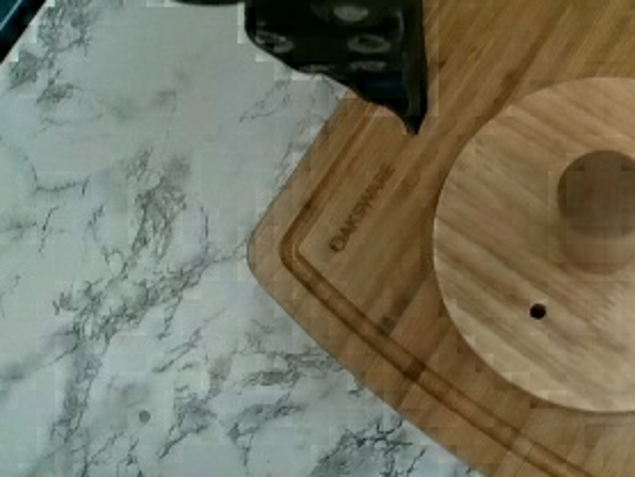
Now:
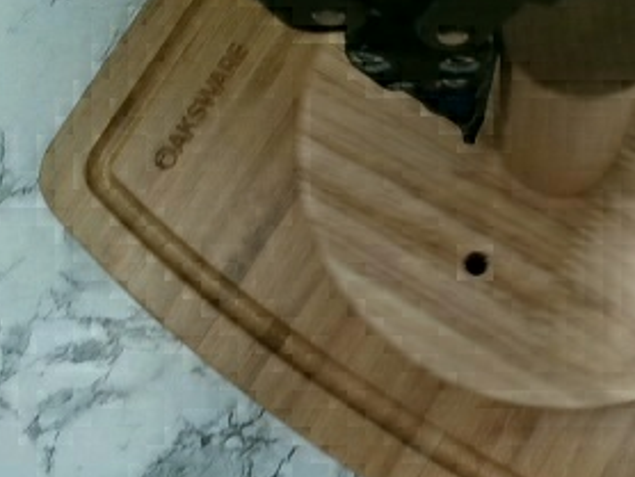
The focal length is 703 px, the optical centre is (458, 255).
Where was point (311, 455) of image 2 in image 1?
[439, 454]
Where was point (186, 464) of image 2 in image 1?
[346, 459]
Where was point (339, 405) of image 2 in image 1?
[460, 420]
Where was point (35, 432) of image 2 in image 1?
[235, 435]
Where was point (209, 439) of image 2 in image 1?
[362, 441]
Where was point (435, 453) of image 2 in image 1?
[527, 455]
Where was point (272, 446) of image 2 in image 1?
[408, 447]
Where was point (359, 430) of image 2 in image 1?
[475, 438]
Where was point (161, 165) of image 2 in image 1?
[334, 248]
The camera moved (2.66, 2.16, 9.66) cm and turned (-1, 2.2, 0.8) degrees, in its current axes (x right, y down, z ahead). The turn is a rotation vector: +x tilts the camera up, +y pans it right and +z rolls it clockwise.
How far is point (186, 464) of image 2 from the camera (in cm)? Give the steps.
Match in image 1: (346, 459)
Lens distortion: small
With the camera's turn undone = (346, 459) rotated by (1, -2.2, -0.8) degrees = (322, 449)
Parallax in x = 322 - 186 = 136 px
Pixels from centre = 322 - 458 = -136 px
Depth = (focal length · move right - pixels from centre · move ahead) / parallax = (703 · 2.66 - (-136) · 9.66) / 136 = (1869.98 - (-1313.76)) / 136 = 3183.74 / 136 = 23.4 cm
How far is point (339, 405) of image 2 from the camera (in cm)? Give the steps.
Match in image 1: (460, 420)
Lens distortion: small
With the camera's turn undone = (460, 420) rotated by (1, -2.2, -0.8) degrees = (435, 407)
Parallax in x = 435 - 339 = 96 px
Pixels from centre = 435 - 458 = -23 px
Depth = (focal length · move right - pixels from centre · move ahead) / parallax = (703 · 2.66 - (-23) · 9.66) / 96 = (1869.98 - (-222.18)) / 96 = 2092.16 / 96 = 21.8 cm
